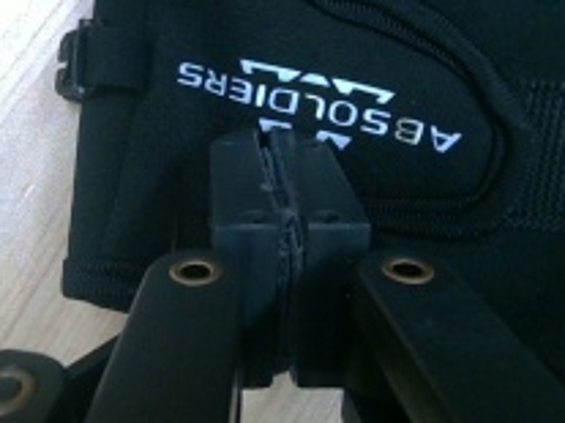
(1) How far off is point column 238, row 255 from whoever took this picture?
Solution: 0.080m
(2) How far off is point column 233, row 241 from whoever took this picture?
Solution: 0.080m
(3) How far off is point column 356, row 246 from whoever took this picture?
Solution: 0.082m
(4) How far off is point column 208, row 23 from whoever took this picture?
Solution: 0.096m
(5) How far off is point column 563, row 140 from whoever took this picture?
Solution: 0.106m
